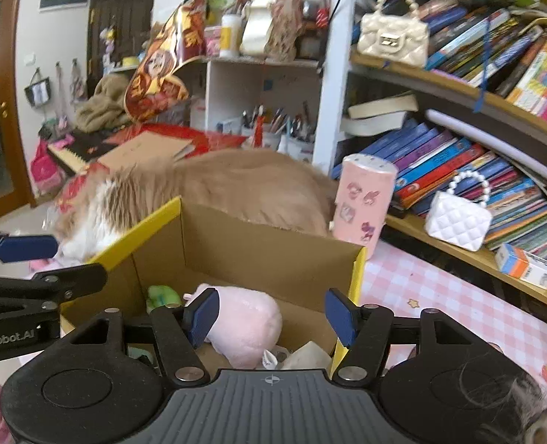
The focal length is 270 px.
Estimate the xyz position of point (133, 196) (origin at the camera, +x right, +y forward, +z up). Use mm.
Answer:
(-220, 396, 40)

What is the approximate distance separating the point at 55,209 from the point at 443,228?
836 millimetres

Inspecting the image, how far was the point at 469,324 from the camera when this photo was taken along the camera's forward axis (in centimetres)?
33.5

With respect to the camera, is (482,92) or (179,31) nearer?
(482,92)

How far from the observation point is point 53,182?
1.805 meters

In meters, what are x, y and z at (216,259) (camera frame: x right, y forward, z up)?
(-0.076, 0.363, -0.050)

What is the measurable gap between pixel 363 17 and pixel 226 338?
1.761ft

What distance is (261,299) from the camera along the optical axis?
0.877 ft

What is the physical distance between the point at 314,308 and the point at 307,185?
0.693 ft

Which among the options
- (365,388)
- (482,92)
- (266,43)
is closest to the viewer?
(365,388)

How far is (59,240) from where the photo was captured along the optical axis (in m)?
0.375

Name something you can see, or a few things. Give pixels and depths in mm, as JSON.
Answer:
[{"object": "cardboard box", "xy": [243, 236], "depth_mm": 330}]

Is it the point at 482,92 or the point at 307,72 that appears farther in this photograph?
the point at 307,72

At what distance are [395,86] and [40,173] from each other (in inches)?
97.02

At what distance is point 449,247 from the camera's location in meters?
0.447

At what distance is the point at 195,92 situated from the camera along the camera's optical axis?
81.0 cm

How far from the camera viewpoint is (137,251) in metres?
0.280

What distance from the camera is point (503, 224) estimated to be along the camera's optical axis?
0.412 metres
